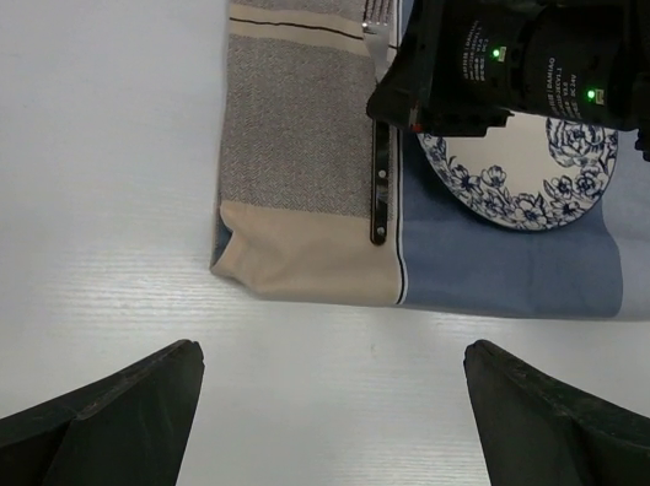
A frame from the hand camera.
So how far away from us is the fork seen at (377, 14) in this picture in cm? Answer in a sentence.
The distance from the camera to the fork seen at (377, 14) is 41.9cm.
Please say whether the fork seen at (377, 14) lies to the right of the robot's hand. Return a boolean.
true
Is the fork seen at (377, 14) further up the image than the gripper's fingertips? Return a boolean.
True.
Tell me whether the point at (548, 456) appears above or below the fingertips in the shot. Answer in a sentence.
The point at (548, 456) appears below the fingertips in the shot.
